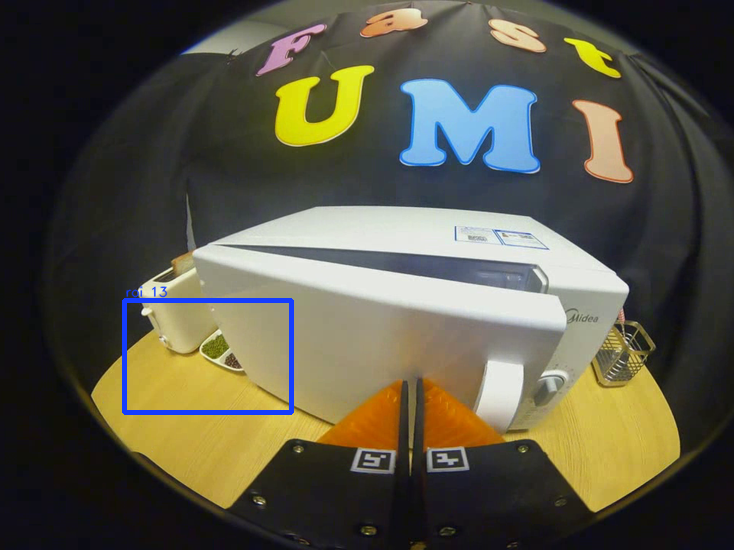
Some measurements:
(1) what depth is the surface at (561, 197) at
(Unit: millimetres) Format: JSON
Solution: {"estimate_mm": 432}
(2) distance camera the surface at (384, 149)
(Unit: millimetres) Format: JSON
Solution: {"estimate_mm": 554}
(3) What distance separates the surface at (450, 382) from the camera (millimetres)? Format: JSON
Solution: {"estimate_mm": 128}
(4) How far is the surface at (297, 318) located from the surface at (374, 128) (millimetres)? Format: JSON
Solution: {"estimate_mm": 598}
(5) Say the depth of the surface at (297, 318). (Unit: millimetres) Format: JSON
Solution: {"estimate_mm": 161}
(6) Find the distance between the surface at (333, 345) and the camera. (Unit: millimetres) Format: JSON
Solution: {"estimate_mm": 156}
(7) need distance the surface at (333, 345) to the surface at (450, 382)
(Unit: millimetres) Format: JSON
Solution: {"estimate_mm": 78}
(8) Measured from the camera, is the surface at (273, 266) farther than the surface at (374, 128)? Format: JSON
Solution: {"estimate": false}
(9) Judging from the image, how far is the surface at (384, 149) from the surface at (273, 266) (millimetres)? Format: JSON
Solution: {"estimate_mm": 539}
